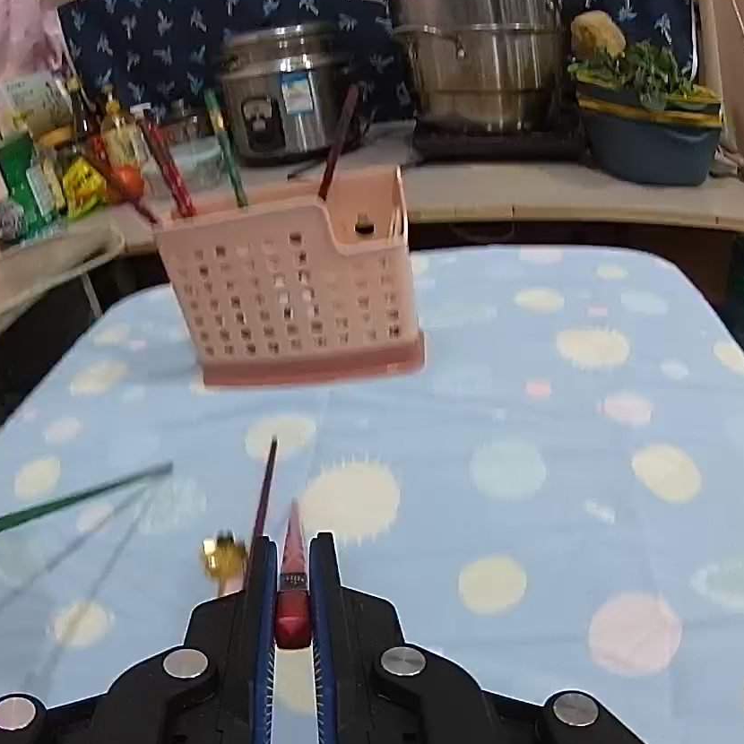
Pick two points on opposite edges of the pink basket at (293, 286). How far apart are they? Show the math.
Real size ≈ 16.1 cm
Edge pixels: (275, 185), (303, 382)
Apparent size = √((303 - 275)² + (382 - 185)²) = 199 px
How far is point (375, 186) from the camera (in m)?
0.398
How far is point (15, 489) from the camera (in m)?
0.417
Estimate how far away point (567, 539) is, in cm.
27.0
